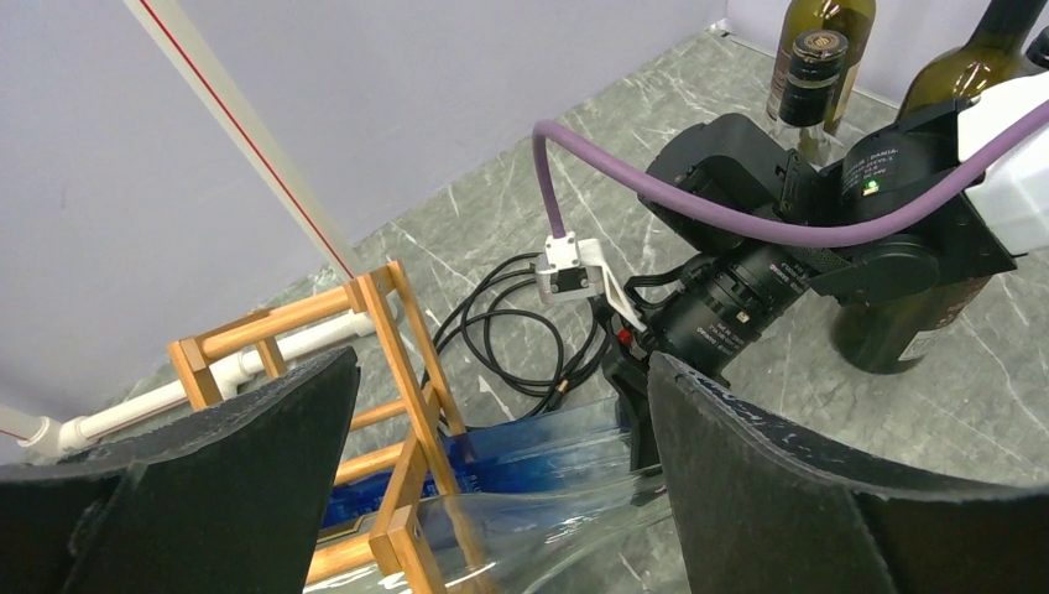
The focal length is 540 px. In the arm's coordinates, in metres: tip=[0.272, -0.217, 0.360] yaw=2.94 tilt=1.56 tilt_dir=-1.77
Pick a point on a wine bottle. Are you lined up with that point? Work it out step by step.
Wine bottle: at (820, 46)
Where the gripper would land, going straight down: (592, 592)
Offset right in the image ≈ 0.169 m
Offset up in the image ≈ 0.228 m
Image right, in the arm's axes = (cos(yaw), sin(yaw)) = (cos(2.94), sin(2.94)) = (-0.980, 0.200)
Image up, in the arm's axes = (-sin(yaw), cos(yaw)) = (-0.200, -0.980)
Move = offset right * image right + offset up * image up = 0.169 * (-0.980, 0.200) + 0.228 * (-0.200, -0.980) = (-0.211, -0.190) m
Goal = tip + move = (0.272, -0.217) + (-0.211, -0.190) = (0.061, -0.407) m
Length of the move = sqrt((-0.211)^2 + (-0.190)^2) = 0.284 m
Lined up (within 0.02 m)? 0.284 >= 0.02, so no
